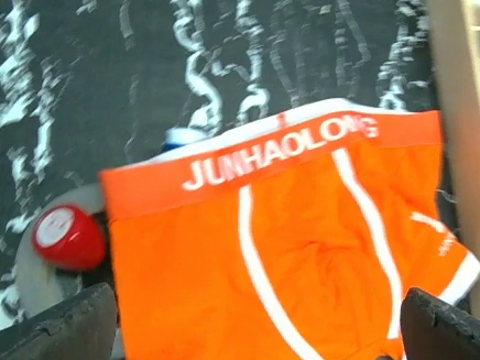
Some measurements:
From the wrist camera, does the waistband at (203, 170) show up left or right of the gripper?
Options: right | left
left
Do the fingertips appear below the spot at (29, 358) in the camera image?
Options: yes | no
no
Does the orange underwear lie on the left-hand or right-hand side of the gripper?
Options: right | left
right
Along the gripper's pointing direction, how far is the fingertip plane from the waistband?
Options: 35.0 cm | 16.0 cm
16.0 cm
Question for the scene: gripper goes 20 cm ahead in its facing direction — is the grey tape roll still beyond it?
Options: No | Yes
No
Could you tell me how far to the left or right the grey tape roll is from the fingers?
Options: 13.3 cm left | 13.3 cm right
13.3 cm left
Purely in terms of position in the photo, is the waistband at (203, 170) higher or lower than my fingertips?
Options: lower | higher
higher
